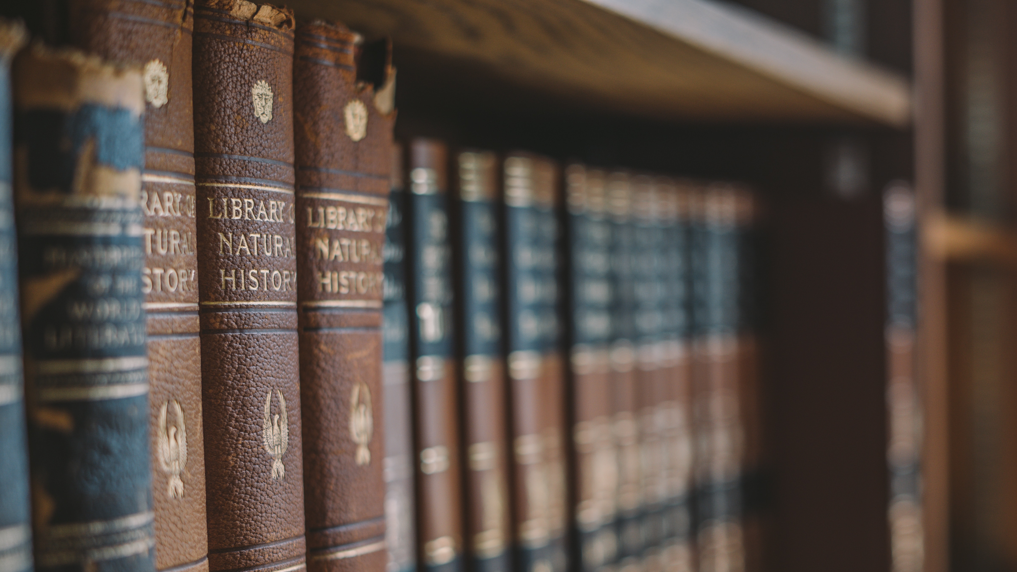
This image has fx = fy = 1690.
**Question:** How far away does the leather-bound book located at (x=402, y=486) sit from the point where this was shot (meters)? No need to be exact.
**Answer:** 0.62 m

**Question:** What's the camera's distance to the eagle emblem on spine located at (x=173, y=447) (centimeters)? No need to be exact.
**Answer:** 51 cm

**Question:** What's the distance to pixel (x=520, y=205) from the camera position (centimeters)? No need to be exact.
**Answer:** 66 cm

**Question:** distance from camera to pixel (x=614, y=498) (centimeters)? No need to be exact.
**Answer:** 73 cm

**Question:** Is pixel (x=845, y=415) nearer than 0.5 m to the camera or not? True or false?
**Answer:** false

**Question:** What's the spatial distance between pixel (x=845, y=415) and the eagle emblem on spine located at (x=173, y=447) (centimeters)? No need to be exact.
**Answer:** 43 cm

